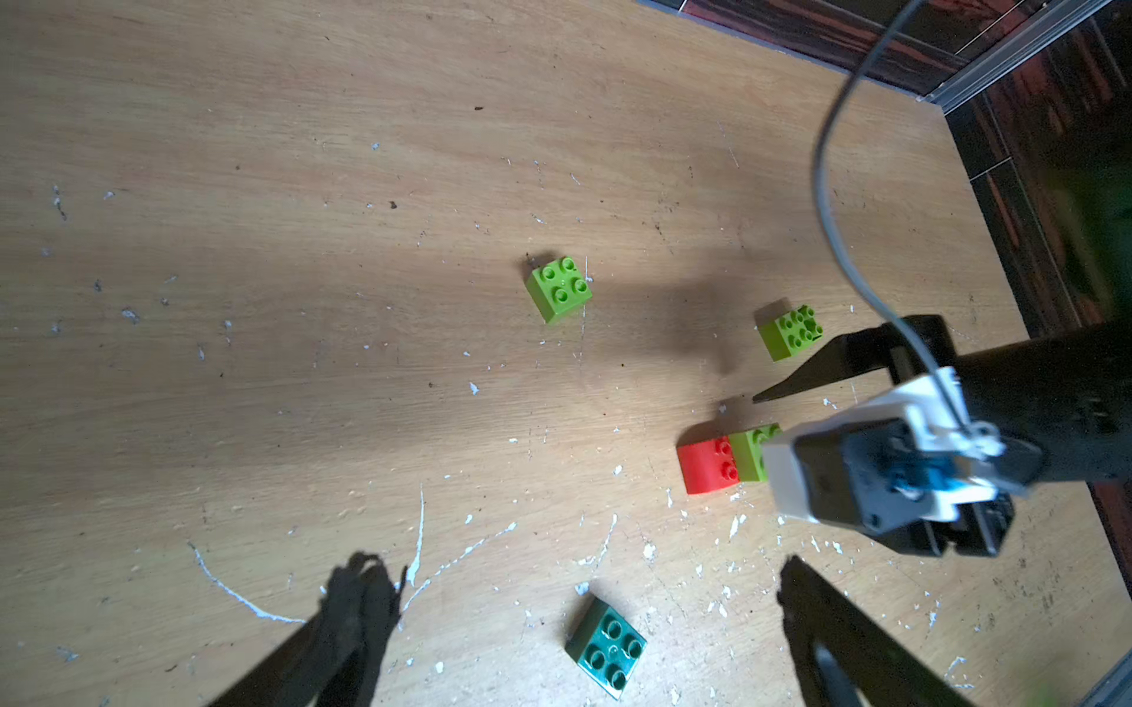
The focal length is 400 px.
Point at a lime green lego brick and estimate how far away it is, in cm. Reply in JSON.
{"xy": [556, 286], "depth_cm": 26.5}
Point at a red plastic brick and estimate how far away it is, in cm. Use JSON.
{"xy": [709, 469], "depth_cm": 27.5}
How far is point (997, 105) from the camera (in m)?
0.59
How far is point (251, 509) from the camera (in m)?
0.19
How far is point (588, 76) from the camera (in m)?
0.35
